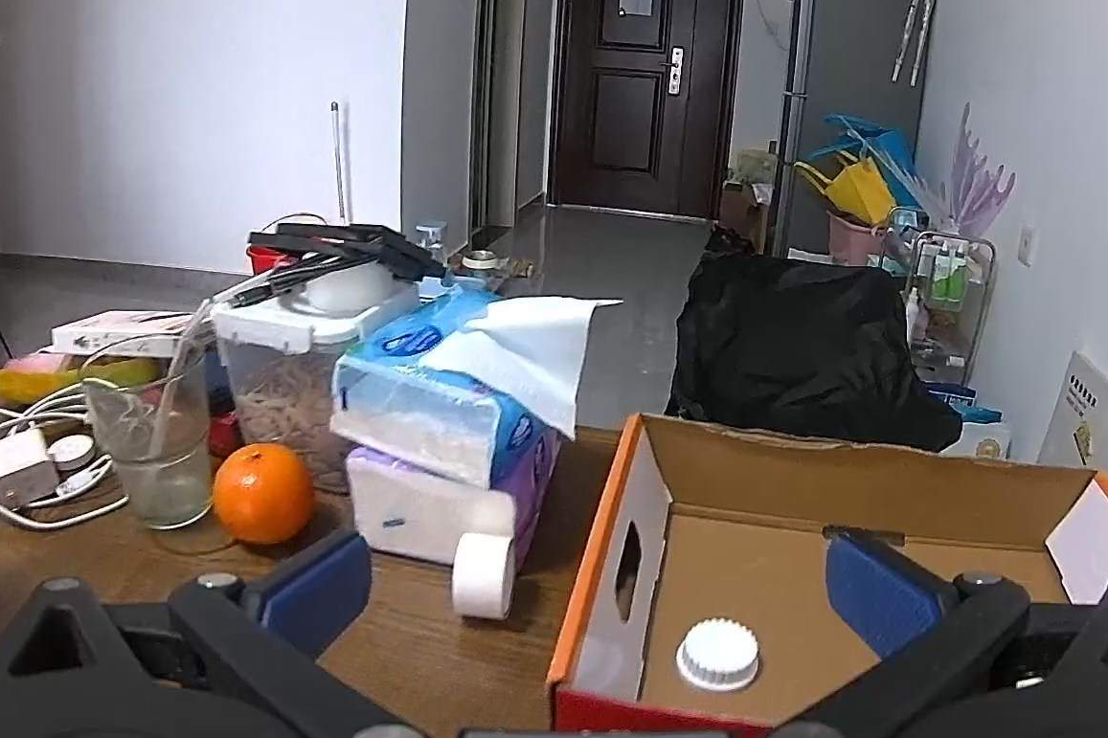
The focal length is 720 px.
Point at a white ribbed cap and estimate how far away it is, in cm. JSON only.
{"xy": [717, 657], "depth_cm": 32.9}
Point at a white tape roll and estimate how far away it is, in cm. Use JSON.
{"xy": [483, 575], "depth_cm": 34.7}
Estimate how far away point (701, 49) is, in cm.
426.6
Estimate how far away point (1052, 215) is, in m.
1.462
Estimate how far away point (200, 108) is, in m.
2.562
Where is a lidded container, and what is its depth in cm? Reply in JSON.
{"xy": [299, 336], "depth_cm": 39.7}
